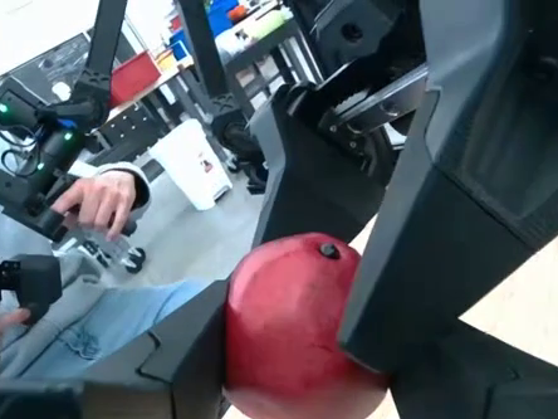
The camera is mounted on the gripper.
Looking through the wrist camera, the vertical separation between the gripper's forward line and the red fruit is 0.4 cm down.
